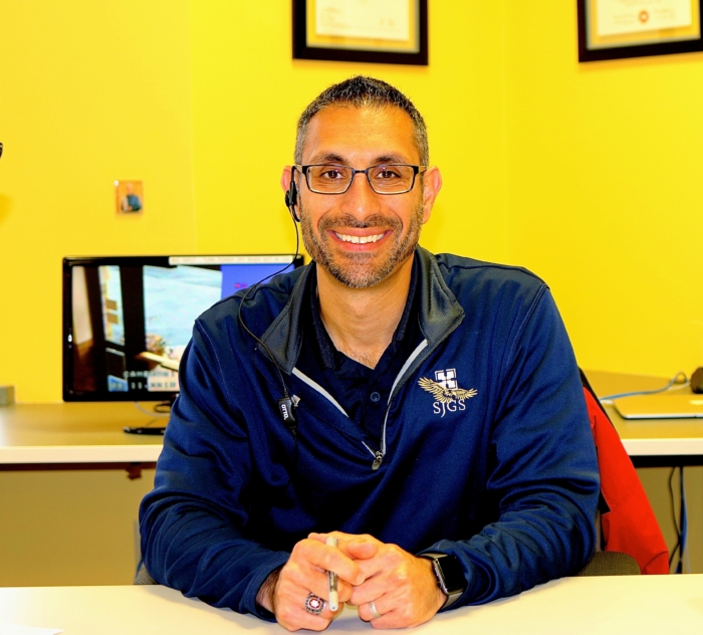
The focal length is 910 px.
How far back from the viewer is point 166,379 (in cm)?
236

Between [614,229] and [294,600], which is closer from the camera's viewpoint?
[294,600]

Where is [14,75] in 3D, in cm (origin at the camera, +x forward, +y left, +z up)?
(274, 101, 73)

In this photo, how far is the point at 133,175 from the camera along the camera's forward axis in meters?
2.80

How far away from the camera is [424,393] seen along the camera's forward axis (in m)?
1.46

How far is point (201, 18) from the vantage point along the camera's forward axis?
9.19ft

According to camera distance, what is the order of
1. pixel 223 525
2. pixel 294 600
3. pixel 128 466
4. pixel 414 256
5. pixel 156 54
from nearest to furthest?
1. pixel 294 600
2. pixel 223 525
3. pixel 414 256
4. pixel 128 466
5. pixel 156 54

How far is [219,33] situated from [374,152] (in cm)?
148

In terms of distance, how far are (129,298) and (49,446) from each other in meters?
0.47

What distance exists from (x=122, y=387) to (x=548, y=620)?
155 cm

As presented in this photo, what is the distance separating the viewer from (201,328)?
5.07 feet

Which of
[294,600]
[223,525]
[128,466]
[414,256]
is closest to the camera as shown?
[294,600]

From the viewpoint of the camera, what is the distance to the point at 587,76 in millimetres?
2914

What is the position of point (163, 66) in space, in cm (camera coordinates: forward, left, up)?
(278, 58, 77)

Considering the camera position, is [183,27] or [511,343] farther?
[183,27]

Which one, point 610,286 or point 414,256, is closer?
point 414,256

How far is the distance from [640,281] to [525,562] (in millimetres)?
1810

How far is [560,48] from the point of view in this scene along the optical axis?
2.97 meters

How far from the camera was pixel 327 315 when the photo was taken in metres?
1.62

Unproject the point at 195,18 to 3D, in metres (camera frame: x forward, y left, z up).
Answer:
(2.79, 0.48, 0.92)

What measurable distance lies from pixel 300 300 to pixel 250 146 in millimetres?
1394

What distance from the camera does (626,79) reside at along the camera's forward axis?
283 cm

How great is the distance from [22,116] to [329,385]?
1.73 m
